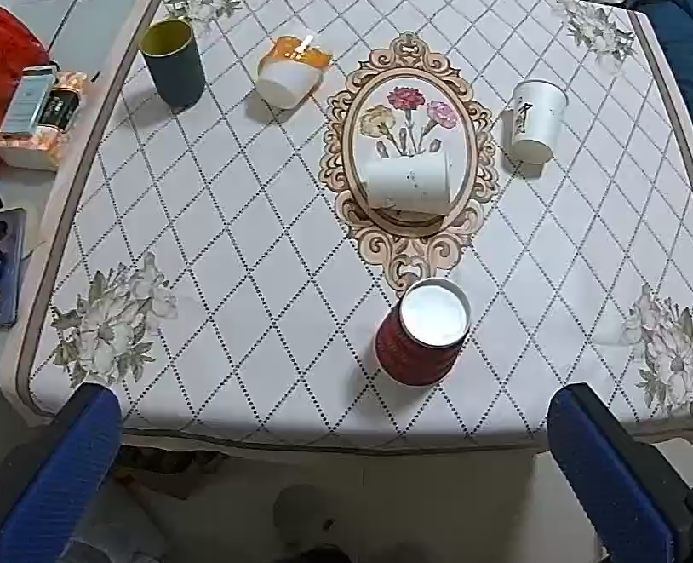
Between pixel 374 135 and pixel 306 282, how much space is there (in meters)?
0.215

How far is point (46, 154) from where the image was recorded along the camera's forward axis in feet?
1.923

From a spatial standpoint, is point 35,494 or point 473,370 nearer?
point 35,494

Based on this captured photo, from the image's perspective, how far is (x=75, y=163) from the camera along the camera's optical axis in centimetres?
62.3

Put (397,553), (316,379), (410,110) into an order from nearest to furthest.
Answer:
(316,379)
(410,110)
(397,553)

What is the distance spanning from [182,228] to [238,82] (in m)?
0.236

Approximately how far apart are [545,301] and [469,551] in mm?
831

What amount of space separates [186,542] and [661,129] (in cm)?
127.9

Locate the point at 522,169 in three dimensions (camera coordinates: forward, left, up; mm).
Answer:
(630, -225, 140)

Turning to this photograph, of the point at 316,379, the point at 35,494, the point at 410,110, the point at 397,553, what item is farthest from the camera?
the point at 397,553

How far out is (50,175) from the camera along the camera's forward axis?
0.622 m

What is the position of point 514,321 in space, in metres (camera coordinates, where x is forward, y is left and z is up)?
(0.554, -0.184, -0.046)

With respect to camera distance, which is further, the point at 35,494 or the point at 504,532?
the point at 504,532

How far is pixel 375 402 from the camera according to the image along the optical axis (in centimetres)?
52.0

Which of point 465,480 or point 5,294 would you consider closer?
point 5,294

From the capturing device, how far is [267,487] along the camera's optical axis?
1.159m

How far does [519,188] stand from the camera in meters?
0.618

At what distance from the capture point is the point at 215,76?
0.683 metres

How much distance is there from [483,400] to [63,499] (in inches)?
19.09

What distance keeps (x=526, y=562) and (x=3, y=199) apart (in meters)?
1.309

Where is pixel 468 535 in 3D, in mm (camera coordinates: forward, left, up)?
(1125, -292, -610)

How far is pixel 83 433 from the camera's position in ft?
0.306

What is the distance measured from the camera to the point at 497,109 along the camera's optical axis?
66.6 cm
